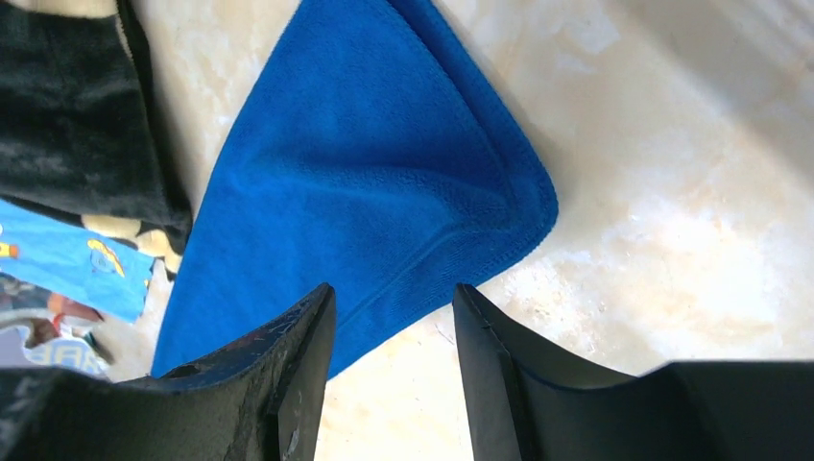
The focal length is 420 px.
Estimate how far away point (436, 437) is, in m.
0.283
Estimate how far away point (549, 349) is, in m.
0.087
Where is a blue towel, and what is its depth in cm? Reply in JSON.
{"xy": [380, 192], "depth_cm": 19.9}
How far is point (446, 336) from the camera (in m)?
0.239
